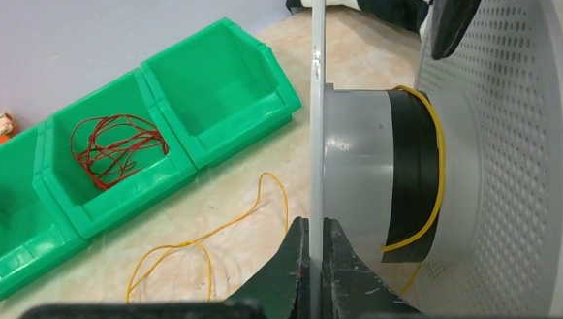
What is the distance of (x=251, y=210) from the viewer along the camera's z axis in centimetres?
37.6

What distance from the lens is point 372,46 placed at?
1.653 ft

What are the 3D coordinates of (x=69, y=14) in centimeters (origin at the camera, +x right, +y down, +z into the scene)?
(-30.2, -20.8, 63.3)

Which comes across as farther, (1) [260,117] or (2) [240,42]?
(2) [240,42]

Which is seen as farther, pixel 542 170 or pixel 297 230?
pixel 297 230

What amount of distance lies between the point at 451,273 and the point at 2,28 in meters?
0.689

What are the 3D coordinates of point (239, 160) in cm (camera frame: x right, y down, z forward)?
(-4.2, 0.1, 43.9)

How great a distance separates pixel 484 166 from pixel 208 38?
0.436 metres

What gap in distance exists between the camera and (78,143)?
507 mm

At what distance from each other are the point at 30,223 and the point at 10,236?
0.026m

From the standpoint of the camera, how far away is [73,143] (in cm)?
49.7

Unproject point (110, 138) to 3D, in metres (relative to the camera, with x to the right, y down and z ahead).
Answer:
(-0.204, -0.025, 0.523)

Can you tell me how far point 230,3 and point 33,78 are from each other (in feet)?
1.048

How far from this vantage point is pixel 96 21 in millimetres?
646

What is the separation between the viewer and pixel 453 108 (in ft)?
0.535

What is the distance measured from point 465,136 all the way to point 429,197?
2.7 cm

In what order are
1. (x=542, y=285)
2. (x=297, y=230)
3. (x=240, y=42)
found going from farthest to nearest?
1. (x=240, y=42)
2. (x=297, y=230)
3. (x=542, y=285)

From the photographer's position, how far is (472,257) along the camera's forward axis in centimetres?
15.5

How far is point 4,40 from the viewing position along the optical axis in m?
0.636

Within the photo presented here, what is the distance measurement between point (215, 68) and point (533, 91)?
469 mm

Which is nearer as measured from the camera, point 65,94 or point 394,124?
point 394,124

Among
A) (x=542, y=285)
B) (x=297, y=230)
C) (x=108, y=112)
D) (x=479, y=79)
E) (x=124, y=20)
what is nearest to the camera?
(x=542, y=285)

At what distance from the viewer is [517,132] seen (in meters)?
0.122
